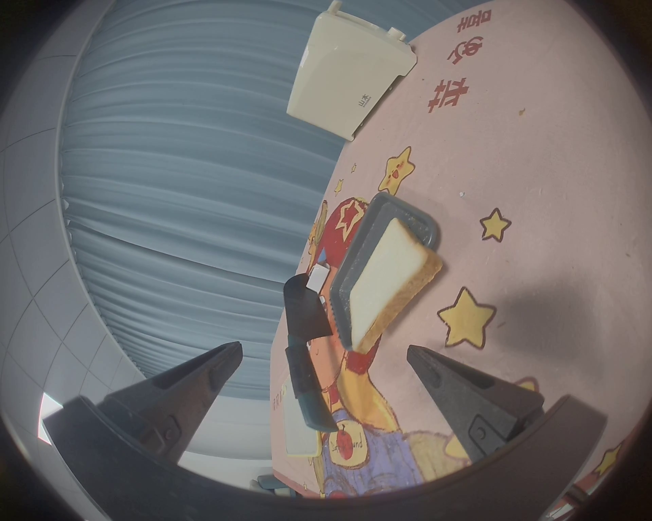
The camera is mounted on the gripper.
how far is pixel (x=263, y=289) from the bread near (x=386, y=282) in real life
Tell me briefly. 119.5 centimeters
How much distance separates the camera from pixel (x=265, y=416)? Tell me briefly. Around 242.6 centimeters.
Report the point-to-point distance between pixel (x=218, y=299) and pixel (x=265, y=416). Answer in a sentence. I get 280.8 centimeters.
